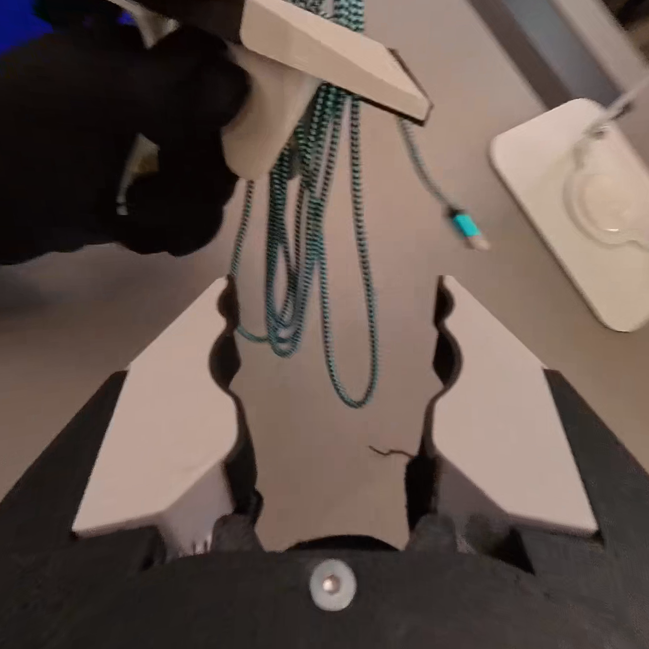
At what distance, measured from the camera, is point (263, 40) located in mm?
120

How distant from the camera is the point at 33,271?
27.1 cm

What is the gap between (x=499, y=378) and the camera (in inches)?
3.38

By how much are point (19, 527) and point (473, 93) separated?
465mm

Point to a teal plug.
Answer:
(464, 224)

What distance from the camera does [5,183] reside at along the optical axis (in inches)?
6.58

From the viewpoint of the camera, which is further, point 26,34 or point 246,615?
point 26,34

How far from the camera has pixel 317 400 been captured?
0.289 metres

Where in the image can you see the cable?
(315, 161)

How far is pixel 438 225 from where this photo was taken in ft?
1.128

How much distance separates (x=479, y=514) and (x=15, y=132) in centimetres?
20.3

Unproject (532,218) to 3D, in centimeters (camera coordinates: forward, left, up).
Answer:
(36.1, -19.9, 10.1)

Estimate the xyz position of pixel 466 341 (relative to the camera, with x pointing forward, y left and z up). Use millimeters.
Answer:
(98, -37, -4)

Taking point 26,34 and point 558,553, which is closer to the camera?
point 558,553

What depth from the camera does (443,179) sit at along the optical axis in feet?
1.168

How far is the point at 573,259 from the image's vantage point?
0.360 meters

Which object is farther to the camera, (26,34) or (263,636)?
(26,34)

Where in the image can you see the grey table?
(628, 403)

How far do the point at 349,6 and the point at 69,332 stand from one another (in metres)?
0.252

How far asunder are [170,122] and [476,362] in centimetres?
13.3
